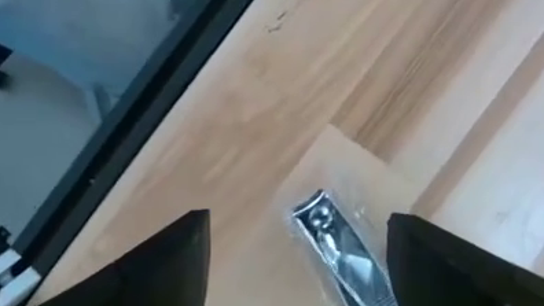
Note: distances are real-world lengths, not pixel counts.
line length the spot at (x=293, y=295) to the spot at (x=58, y=221) - 10cm
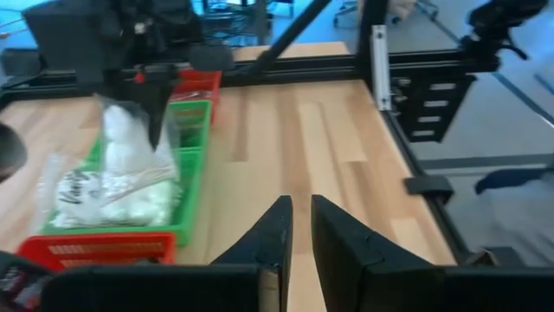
line length the spot at (x=467, y=104) to the spot at (x=364, y=167) - 198cm
